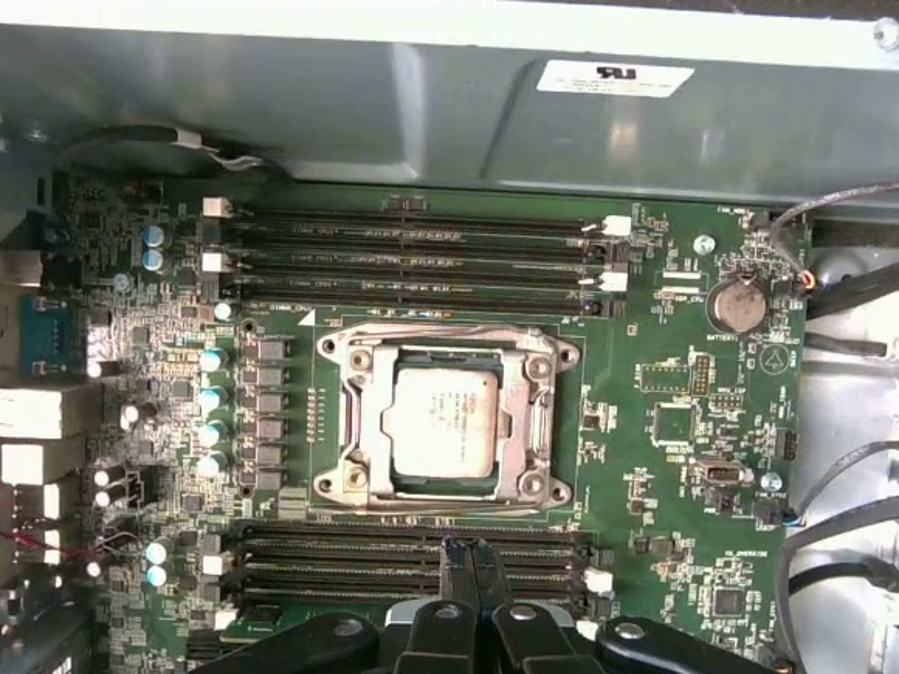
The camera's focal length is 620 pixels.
Work out how far the green motherboard @ <675, 447> is from the cpu @ <439, 420>. A rough figure will do. Write numbers in words. -> ninety-eight millimetres
What does the cpu @ <439, 420> measure across? A rough figure will do. Write numbers in words. -> forty-four millimetres
